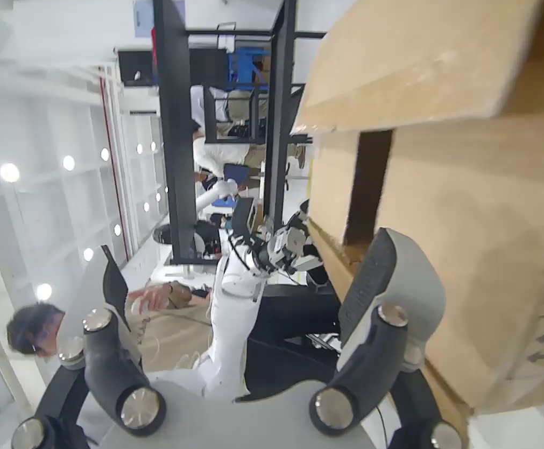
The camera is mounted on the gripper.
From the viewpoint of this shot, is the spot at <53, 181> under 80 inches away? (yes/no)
No

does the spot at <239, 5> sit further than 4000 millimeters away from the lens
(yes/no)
No

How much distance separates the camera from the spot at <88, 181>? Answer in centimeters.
About 430.9 centimeters

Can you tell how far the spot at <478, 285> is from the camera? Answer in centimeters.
About 12.8 centimeters

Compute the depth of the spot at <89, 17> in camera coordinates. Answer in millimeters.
About 2367 millimeters

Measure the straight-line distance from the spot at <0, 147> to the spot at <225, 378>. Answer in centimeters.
About 407.5 centimeters

